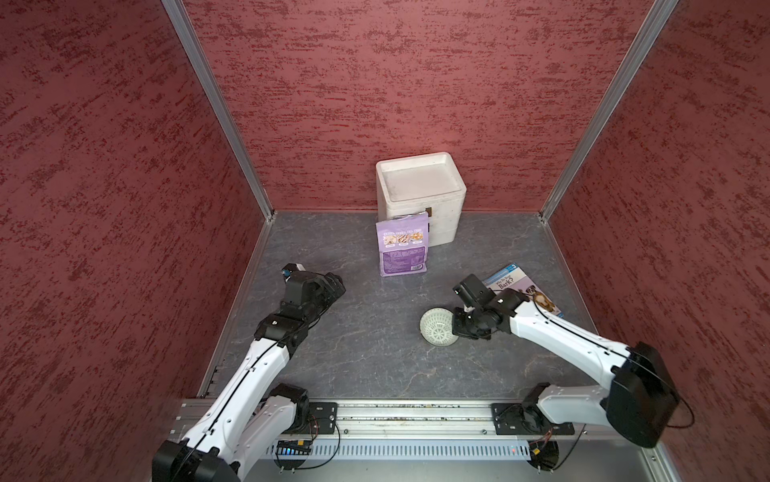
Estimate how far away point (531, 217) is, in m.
1.228
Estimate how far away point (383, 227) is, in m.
0.917
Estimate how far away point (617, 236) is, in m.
0.881
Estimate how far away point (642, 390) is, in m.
0.410
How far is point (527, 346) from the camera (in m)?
0.876
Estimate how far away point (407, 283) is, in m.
1.019
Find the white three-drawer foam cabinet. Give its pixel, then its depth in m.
(435, 185), 0.989 m
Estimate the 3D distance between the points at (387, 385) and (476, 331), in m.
0.305
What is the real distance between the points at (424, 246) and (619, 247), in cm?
58.1
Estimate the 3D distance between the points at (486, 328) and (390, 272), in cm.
41.9
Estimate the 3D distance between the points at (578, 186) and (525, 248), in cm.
29.0
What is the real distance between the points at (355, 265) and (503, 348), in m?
0.557
